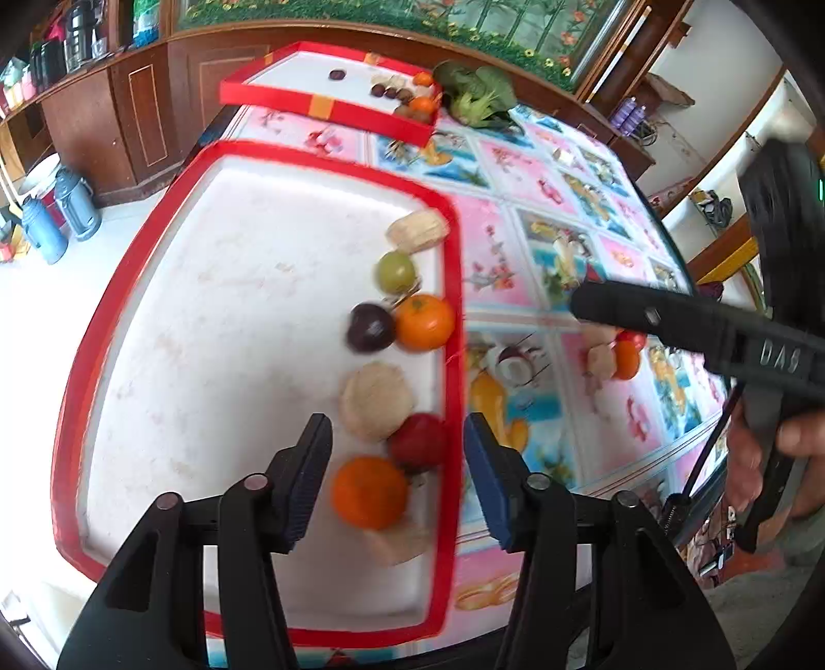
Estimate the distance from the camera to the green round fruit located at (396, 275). ~195 mm
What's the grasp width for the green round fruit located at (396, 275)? ~25 mm
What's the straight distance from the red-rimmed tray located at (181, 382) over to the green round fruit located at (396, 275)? ~142 mm
